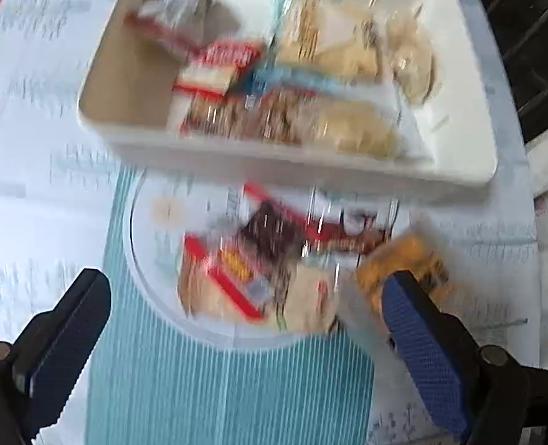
**Quick one: depth of the spot at pixel (x=143, y=136)?
a. 112 mm b. 221 mm c. 157 mm d. 310 mm**
b

**Quick one: depth of the spot at pixel (x=248, y=307)?
a. 268 mm b. 67 mm c. 169 mm d. 106 mm**
a

**Quick one: depth of the spot at pixel (x=380, y=343)?
a. 270 mm b. 164 mm**
a

**Quick one: depth of the spot at pixel (x=487, y=134)?
a. 264 mm b. 449 mm**
a

**Quick one: depth of the spot at pixel (x=530, y=129)?
a. 862 mm b. 562 mm**
b

